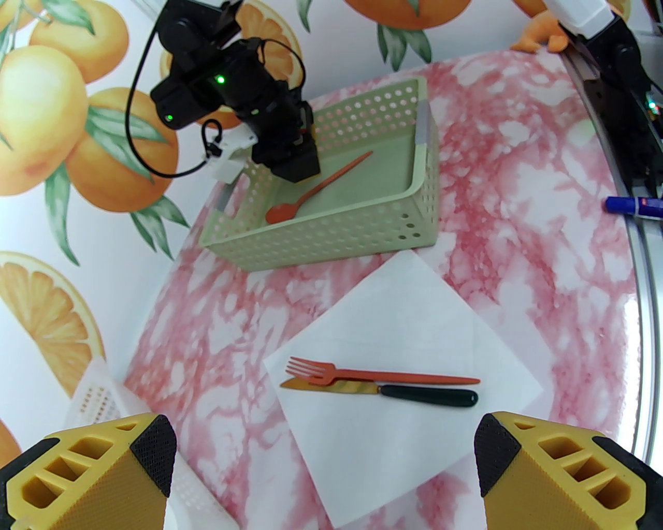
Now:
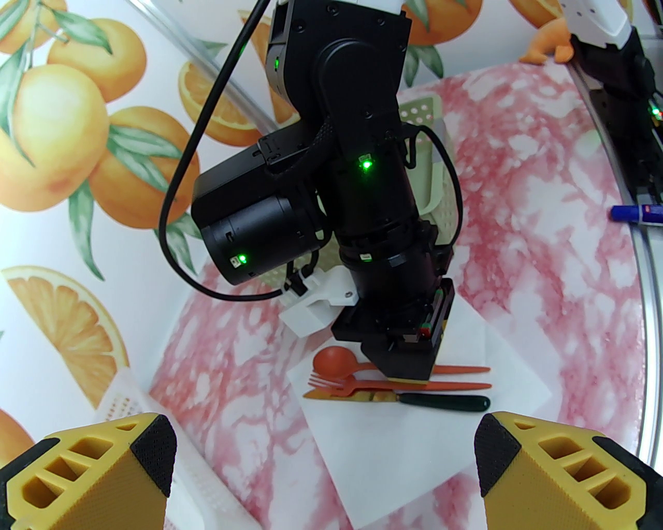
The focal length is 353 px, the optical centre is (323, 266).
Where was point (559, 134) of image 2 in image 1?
[551, 122]
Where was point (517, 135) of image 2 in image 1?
[508, 121]
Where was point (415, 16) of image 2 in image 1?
[404, 0]
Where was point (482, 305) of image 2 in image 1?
[469, 294]
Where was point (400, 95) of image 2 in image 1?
[385, 79]
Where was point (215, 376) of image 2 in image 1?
[189, 364]
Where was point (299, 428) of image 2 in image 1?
[276, 421]
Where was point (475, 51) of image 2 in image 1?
[465, 37]
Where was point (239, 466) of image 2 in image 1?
[214, 459]
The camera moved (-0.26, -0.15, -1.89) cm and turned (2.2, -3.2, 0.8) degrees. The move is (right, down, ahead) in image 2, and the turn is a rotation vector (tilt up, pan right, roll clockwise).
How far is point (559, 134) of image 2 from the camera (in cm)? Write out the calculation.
In image 1: (551, 122)
Lens distortion: too large to triangulate
Depth ≈ 33.2 cm
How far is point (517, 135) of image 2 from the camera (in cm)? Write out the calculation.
In image 1: (508, 121)
Lens distortion: too large to triangulate
Depth ≈ 37.3 cm
